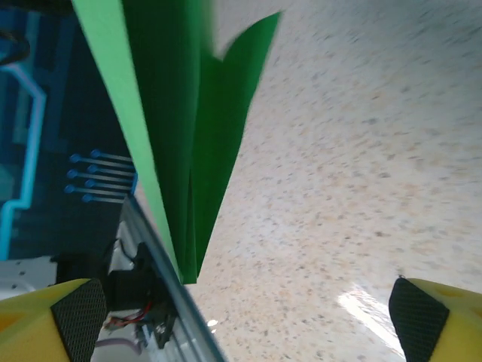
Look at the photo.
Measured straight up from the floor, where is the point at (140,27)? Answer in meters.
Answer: 0.162 meters
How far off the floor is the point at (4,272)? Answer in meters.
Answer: 0.201 meters
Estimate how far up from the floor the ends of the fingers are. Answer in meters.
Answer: 0.119 meters
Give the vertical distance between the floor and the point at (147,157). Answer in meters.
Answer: 0.153 meters
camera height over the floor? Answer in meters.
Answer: 0.176 meters
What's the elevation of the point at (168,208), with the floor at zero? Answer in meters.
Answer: 0.145 meters
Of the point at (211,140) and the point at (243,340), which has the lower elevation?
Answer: The point at (243,340)
